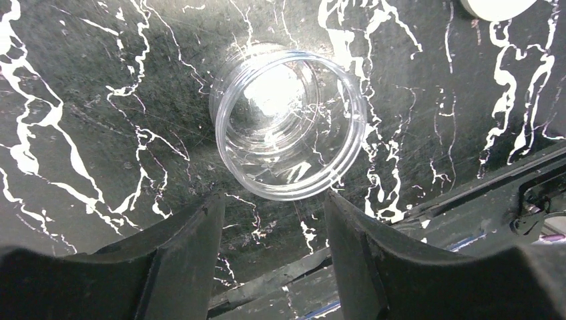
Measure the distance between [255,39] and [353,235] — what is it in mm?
142

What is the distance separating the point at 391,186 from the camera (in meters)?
0.28

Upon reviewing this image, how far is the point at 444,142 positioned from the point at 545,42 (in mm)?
117

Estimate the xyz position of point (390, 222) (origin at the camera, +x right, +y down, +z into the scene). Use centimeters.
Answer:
(11.9, 6.3, 30.4)

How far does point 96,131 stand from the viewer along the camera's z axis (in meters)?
0.18

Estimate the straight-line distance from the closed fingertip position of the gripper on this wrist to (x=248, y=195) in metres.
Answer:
0.09

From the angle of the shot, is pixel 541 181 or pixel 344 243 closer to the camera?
pixel 344 243

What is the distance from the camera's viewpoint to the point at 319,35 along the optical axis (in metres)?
0.20

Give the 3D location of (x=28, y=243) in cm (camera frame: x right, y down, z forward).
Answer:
(-17.8, 5.8, 20.4)

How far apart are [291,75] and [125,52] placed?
4.11 inches

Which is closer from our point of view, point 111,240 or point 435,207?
point 111,240

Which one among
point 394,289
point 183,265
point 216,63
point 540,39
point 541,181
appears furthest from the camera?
point 541,181

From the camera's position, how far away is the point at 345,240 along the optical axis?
0.11 metres

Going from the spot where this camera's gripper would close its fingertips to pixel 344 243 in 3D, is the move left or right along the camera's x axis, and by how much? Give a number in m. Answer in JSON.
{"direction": "right", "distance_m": 0.028}

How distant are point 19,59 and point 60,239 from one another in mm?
125

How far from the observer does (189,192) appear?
0.723 feet

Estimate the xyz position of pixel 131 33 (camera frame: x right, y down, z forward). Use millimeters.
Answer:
(-85, -75, 165)

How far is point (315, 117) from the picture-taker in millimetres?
221

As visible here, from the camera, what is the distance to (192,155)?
20.8cm

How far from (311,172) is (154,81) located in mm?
136

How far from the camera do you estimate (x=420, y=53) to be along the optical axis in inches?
8.73

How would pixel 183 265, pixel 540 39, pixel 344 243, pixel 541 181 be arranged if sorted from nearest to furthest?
pixel 183 265
pixel 344 243
pixel 540 39
pixel 541 181

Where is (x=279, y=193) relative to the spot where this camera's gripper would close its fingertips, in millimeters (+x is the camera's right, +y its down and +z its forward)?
(3, 1, 21)

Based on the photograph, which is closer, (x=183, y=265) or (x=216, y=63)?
(x=183, y=265)

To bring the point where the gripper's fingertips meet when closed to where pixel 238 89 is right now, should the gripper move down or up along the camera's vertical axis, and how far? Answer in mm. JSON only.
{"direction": "up", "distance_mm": 54}

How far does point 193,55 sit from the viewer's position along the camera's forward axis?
180mm

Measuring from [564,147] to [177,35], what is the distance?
0.42 metres
